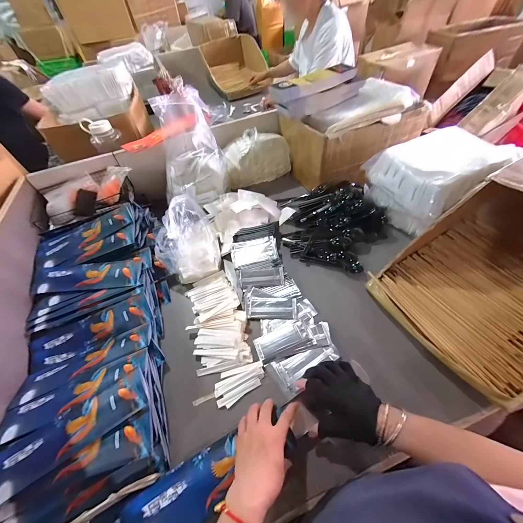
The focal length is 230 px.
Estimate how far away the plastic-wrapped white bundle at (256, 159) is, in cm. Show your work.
Opposite edges: (225, 162), (289, 150)
Physical size ≈ 25.0 cm
Size in pixels = √((289 - 225)² + (162 - 150)²) = 65 px
Depth = focal length × physical size / size in pixels = 230 × 25.0 / 65 = 88.5 cm
